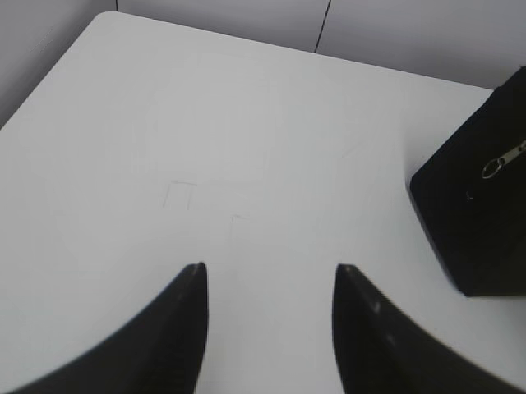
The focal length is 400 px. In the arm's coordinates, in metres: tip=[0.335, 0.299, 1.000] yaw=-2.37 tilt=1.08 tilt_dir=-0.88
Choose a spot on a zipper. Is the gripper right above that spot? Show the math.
Zipper: pixel (511, 156)
Going straight down, the gripper lands: below the picture
Offset right in the picture: about 0.215 m
Offset up in the picture: about 0.184 m
Picture right, in the arm's axes = (cos(yaw), sin(yaw)) = (cos(-2.37), sin(-2.37)) = (-0.717, -0.697)
Picture up, in the arm's axes = (-sin(yaw), cos(yaw)) = (0.697, -0.717)
Move = offset right * picture right + offset up * picture up = 0.215 * (-0.717, -0.697) + 0.184 * (0.697, -0.717) = (-0.026, -0.282) m
Target = tip + move = (0.335, 0.299) + (-0.026, -0.282) = (0.309, 0.017) m
Distance to move = sqrt((-0.026)^2 + (-0.282)^2) = 0.283 m
Lined up (within 0.02 m)? 0.283 >= 0.02, so no
